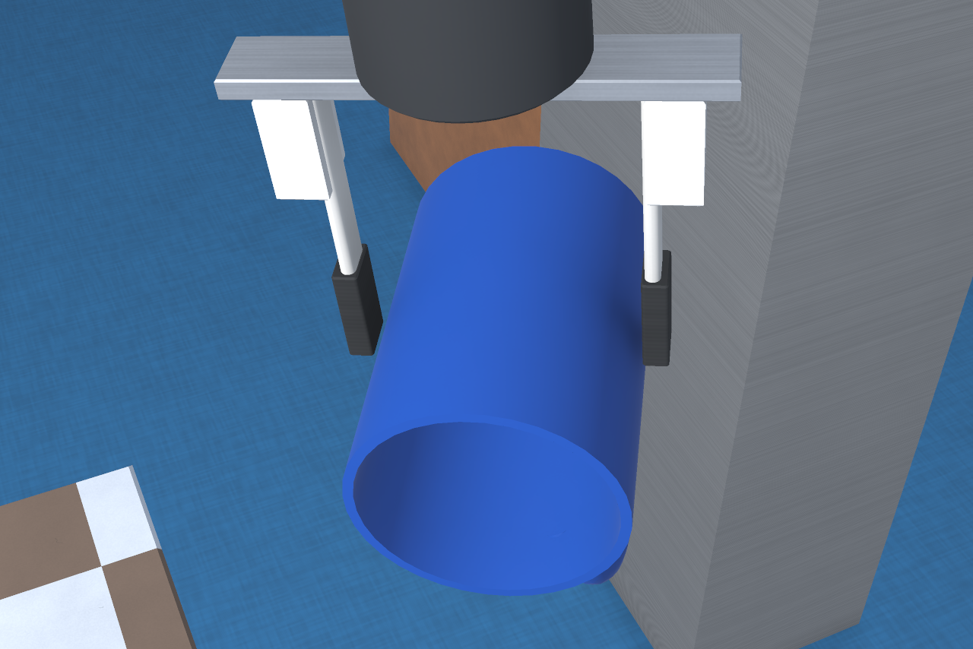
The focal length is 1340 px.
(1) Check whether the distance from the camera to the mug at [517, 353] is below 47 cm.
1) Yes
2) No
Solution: 1)
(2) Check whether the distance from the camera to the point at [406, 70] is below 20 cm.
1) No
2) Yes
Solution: 1)
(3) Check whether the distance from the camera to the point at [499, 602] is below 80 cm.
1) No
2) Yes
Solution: 1)
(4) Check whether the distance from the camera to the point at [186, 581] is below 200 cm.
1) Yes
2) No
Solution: 1)
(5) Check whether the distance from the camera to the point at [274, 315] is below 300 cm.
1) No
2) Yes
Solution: 2)
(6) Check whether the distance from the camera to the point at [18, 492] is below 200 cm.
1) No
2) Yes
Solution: 2)
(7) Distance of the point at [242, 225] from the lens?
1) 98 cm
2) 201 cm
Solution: 2)
